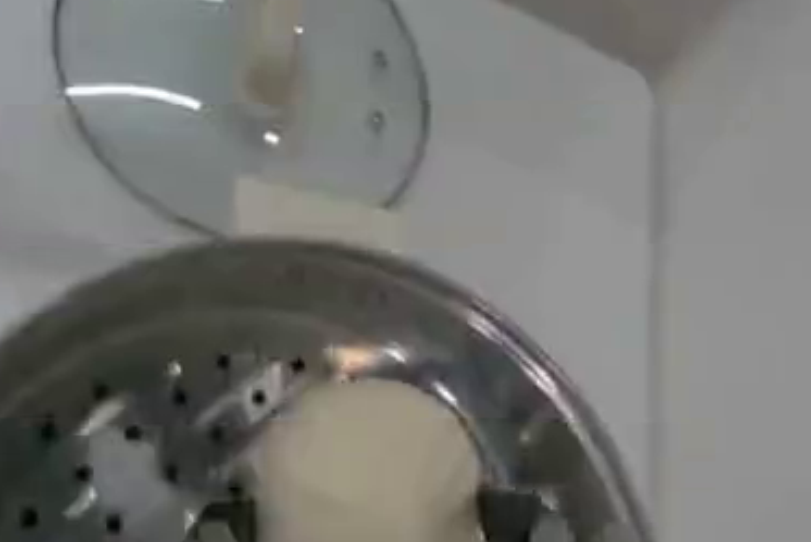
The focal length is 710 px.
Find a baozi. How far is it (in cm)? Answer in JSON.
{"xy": [368, 466], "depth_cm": 18.7}
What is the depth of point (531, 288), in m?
0.578
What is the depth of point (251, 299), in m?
0.297
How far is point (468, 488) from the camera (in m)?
0.194
